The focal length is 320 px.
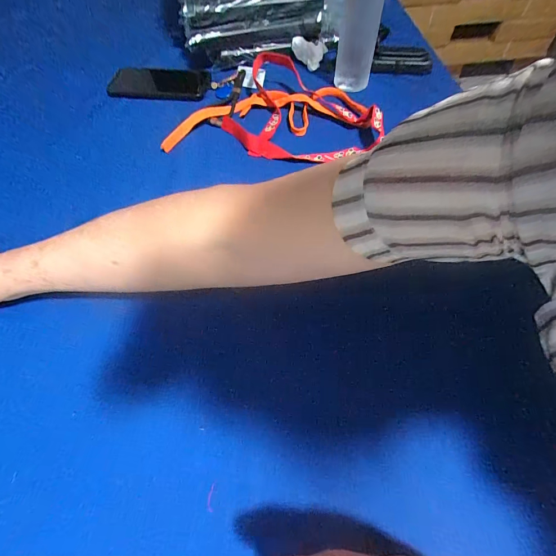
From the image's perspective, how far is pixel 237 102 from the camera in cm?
52.4

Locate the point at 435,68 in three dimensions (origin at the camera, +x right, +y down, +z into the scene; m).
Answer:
(0.286, -0.380, 0.582)

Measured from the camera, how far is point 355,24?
59.0 cm

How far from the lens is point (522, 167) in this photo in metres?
0.151

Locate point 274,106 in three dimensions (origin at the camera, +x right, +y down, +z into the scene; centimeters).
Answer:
(-0.6, -27.3, 50.8)

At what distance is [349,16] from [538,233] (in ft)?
1.957

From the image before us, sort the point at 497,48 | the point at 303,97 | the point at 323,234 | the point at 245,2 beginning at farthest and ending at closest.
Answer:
the point at 497,48, the point at 245,2, the point at 303,97, the point at 323,234

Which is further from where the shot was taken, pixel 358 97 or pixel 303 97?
pixel 358 97

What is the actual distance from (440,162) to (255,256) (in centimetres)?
14.0

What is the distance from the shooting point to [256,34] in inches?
22.30

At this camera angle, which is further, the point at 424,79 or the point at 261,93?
the point at 424,79

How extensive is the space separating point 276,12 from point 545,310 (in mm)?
624

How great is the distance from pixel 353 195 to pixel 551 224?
102 mm

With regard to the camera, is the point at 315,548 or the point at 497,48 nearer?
the point at 315,548

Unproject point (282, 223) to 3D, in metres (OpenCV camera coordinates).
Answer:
(0.003, -0.040, 0.232)

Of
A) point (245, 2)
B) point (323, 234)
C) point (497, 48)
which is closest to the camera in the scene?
point (323, 234)

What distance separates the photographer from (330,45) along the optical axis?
1.988 ft

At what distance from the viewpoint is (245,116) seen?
51.0 cm

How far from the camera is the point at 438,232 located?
0.634ft

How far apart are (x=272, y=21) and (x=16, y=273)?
576 millimetres

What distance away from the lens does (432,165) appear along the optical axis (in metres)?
0.176

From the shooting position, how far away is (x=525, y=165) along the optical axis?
5.91 inches

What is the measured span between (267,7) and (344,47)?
0.165 m
